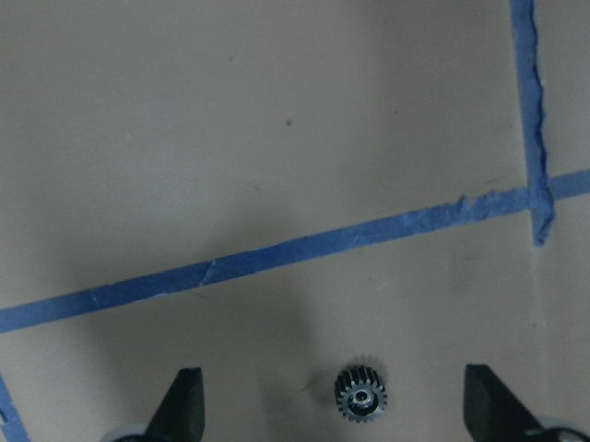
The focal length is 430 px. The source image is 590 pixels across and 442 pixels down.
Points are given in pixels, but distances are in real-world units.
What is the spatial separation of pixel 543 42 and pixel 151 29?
14.2cm

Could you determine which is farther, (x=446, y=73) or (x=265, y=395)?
(x=265, y=395)

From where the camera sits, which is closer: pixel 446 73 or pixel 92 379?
pixel 446 73

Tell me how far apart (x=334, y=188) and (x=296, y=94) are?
38mm

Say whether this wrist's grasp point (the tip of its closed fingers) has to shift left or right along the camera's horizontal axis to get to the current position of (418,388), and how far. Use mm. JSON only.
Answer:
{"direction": "right", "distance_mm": 41}

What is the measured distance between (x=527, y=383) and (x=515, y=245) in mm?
67

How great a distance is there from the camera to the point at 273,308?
0.178 meters

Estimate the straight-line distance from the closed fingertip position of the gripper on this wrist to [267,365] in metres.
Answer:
0.035

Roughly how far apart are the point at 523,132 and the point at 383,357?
10.9cm

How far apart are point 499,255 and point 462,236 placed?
1.9cm

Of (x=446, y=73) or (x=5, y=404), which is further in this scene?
(x=5, y=404)

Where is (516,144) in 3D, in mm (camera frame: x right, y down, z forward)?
(85, -30, 166)

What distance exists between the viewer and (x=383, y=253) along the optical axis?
0.174m

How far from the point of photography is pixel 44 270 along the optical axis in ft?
0.557

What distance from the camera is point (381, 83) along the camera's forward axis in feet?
0.518

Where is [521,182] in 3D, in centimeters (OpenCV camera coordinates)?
(8.8, -1.5, 16.9)

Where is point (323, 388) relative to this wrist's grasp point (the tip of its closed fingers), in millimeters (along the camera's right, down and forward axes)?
(-1, 16, 28)

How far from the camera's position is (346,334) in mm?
183

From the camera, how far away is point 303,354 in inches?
7.24

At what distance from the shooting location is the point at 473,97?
0.161m

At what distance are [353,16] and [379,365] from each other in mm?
142

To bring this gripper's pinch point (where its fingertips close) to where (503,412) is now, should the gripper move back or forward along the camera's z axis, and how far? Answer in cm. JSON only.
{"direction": "back", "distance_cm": 4.4}

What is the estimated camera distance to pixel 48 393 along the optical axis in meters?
0.183

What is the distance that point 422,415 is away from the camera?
0.194m

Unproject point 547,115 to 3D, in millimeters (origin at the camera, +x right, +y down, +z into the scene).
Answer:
(95, -40, 163)
